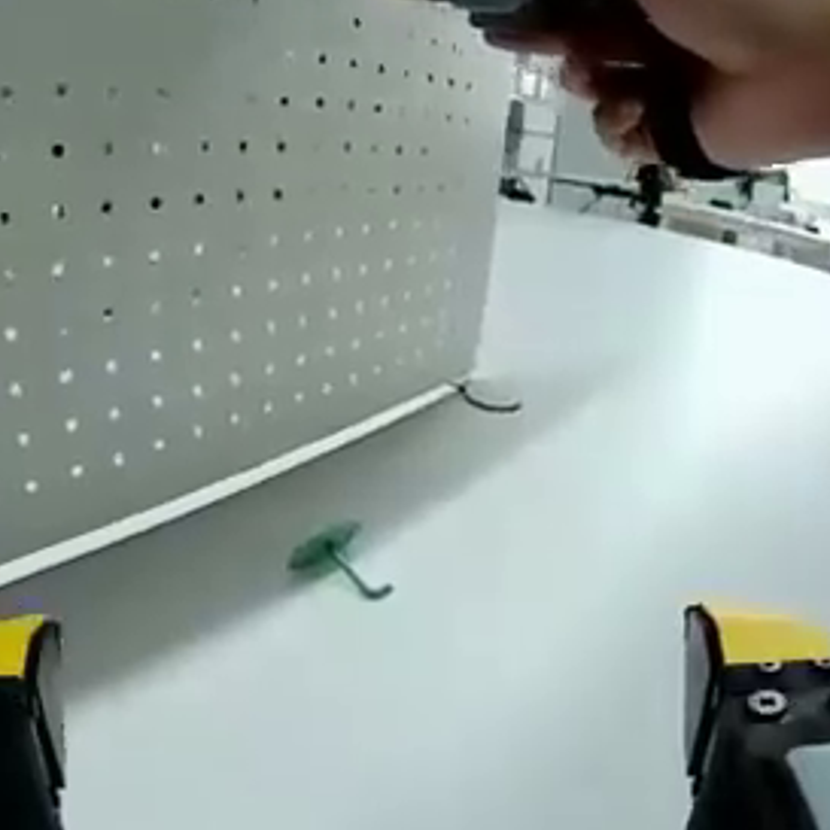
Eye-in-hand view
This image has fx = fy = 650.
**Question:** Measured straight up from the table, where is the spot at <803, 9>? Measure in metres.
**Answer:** 0.282 metres

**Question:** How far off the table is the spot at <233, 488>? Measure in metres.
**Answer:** 0.000 metres

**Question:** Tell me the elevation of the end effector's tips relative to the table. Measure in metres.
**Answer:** 0.139 metres

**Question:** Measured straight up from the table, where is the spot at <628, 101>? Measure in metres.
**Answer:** 0.247 metres

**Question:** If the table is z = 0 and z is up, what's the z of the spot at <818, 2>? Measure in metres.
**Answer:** 0.286 metres

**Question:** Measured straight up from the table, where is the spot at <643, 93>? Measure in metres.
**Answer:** 0.251 metres

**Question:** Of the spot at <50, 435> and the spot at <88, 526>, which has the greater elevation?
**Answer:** the spot at <50, 435>

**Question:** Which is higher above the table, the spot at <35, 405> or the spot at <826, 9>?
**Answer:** the spot at <826, 9>

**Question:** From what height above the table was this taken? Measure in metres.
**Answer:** 0.225 metres

